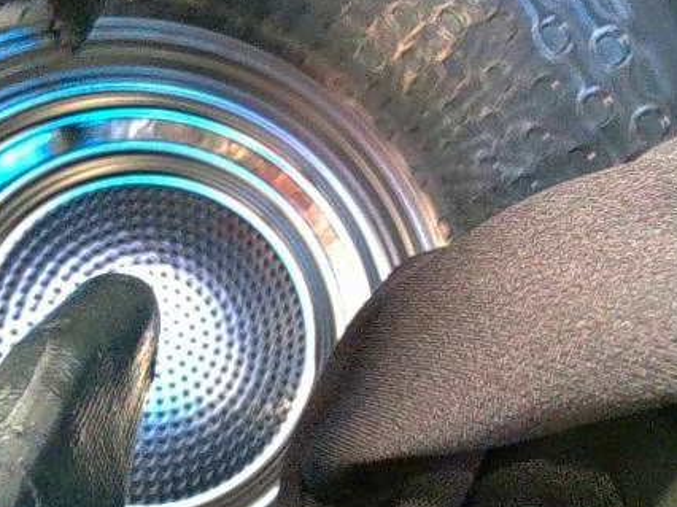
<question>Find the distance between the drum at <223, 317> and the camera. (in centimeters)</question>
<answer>Close to 59.2 cm.</answer>
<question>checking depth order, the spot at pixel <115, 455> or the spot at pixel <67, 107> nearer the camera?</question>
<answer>The spot at pixel <115, 455> is in front.</answer>
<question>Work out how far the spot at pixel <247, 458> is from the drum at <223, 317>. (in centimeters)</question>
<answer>Somewhere around 13.1 cm.</answer>
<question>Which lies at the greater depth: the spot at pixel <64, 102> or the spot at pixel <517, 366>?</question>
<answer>The spot at pixel <64, 102> lies farther out.</answer>
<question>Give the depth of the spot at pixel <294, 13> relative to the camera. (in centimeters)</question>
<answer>Maybe 53.2 cm.</answer>
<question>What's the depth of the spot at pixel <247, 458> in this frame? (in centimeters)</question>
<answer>I'd estimate 58.2 cm.</answer>
